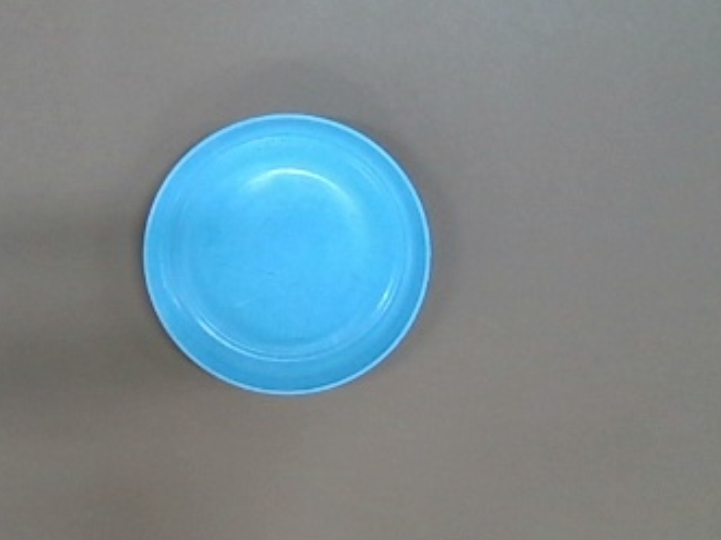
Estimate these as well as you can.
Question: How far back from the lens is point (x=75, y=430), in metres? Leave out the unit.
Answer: 0.620

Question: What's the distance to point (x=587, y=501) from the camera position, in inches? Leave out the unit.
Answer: 26.2

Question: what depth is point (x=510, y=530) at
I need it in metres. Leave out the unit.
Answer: 0.666

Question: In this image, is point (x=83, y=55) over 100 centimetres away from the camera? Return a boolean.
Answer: false

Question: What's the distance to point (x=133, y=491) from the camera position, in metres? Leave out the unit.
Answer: 0.635

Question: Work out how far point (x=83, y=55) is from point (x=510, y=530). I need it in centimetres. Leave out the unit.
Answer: 47.4

